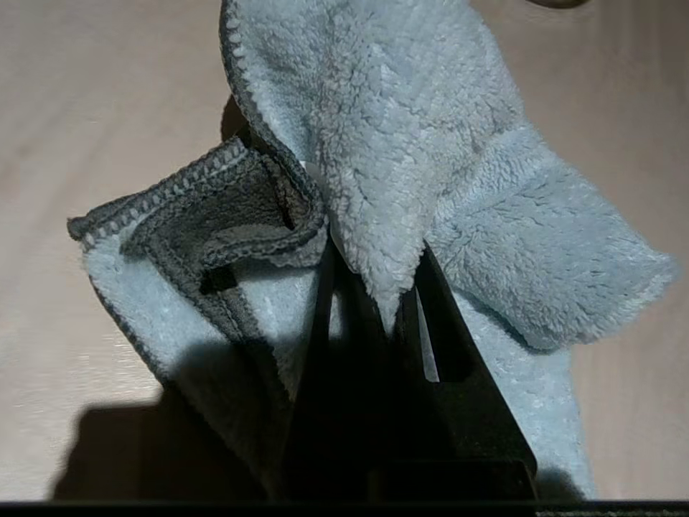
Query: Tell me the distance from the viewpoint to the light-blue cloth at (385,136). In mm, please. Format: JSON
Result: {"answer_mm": 102}
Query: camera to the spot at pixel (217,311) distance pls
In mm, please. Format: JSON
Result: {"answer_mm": 118}
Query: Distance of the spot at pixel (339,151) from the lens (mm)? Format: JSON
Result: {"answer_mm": 103}
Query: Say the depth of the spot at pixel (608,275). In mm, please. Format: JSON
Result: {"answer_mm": 114}
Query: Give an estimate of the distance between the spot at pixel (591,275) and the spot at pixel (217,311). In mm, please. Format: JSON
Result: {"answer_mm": 94}
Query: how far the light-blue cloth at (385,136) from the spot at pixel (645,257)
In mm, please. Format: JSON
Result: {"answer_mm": 74}
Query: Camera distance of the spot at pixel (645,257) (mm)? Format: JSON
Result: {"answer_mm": 116}
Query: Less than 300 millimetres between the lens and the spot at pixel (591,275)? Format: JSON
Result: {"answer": true}
